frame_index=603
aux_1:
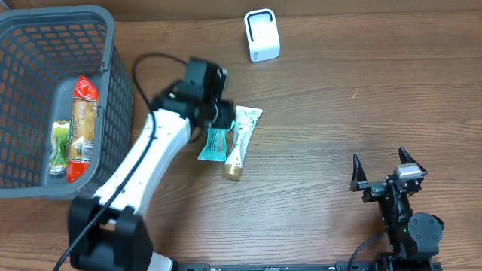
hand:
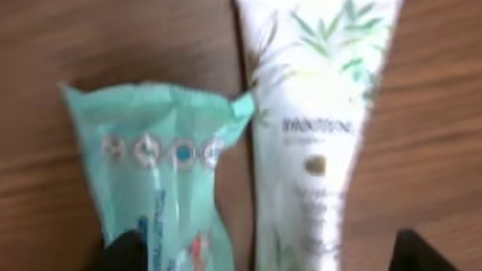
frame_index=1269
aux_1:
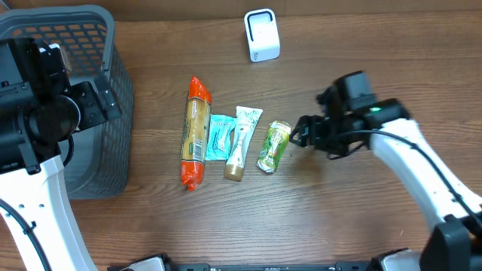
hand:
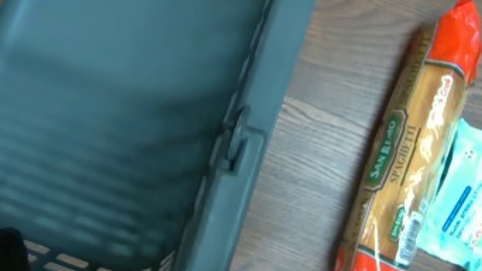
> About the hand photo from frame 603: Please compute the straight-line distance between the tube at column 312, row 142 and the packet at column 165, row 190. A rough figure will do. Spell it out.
seven centimetres
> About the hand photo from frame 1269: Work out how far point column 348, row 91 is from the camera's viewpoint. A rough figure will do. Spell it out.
forty-six centimetres
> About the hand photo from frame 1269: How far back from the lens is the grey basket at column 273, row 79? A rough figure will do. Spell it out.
eighteen centimetres
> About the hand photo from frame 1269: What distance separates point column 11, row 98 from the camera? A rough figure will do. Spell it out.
forty-three centimetres
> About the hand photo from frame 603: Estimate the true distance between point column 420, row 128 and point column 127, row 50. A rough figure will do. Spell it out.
sixteen centimetres
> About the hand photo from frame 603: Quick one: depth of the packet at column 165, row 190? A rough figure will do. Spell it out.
twenty centimetres
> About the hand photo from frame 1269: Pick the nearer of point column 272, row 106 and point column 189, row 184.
point column 272, row 106
